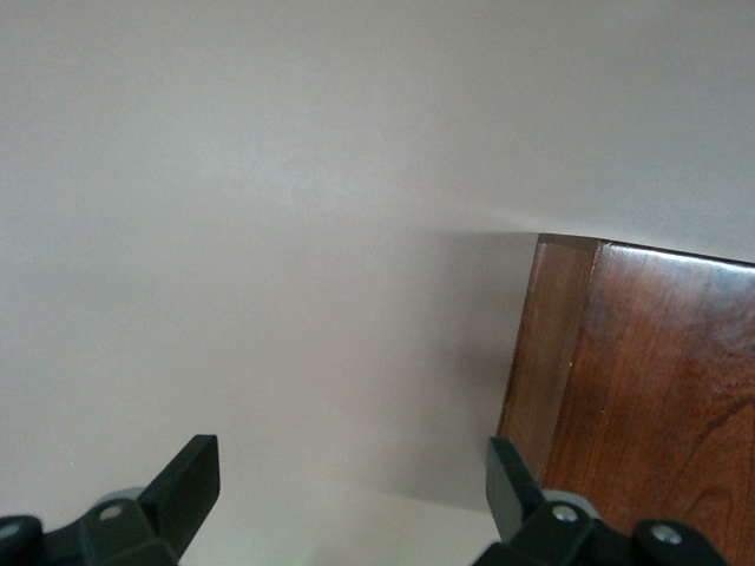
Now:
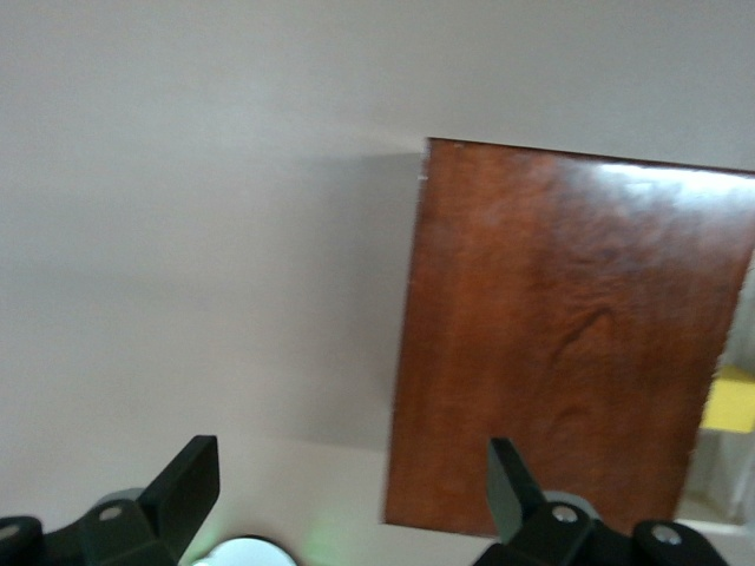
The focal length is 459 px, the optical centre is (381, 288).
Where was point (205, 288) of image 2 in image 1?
[320, 343]
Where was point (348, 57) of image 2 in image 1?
[477, 144]
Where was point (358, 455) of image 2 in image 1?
[450, 513]
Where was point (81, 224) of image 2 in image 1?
[209, 276]
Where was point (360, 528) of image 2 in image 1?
out of view
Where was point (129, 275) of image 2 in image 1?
[247, 326]
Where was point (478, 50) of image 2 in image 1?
[596, 145]
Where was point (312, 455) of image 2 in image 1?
[404, 510]
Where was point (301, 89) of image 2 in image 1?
[431, 169]
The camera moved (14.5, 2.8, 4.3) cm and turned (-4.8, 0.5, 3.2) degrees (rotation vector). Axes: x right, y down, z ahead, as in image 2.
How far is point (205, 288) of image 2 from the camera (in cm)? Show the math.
Same point in image 1: (320, 343)
Lens distortion: small
Corrected for the turn = (320, 343) rotated by (4.8, -0.5, -3.2) degrees = (318, 308)
Shift in x = 318 - 205 = 113 px
Pixels from centre = 318 - 381 = -63 px
Depth = (focal length * move right - pixels from centre * move ahead) / shift = (459 * 14.5 - (-63) * 4.3) / 113 = (6655.5 - (-270.9)) / 113 = 6926.4 / 113 = 61.3 cm
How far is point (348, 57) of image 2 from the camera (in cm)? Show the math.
Same point in image 1: (477, 144)
Lens distortion: small
Corrected for the turn = (477, 144) rotated by (4.8, -0.5, -3.2) degrees = (466, 96)
Shift in x = 466 - 348 = 118 px
Pixels from centre = 466 - 381 = 85 px
Depth = (focal length * move right - pixels from centre * move ahead) / shift = (459 * 14.5 - 85 * 4.3) / 118 = (6655.5 - 365.5) / 118 = 6290 / 118 = 53.3 cm
